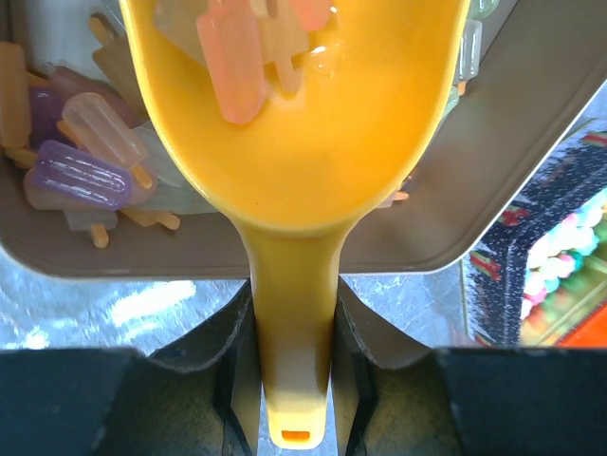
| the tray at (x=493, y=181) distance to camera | 174 millimetres. |
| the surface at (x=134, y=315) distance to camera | 183 millimetres. |
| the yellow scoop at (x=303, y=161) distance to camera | 74 millimetres. |
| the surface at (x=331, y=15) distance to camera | 65 millimetres. |
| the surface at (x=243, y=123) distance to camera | 71 millimetres. |
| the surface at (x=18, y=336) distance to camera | 160 millimetres. |
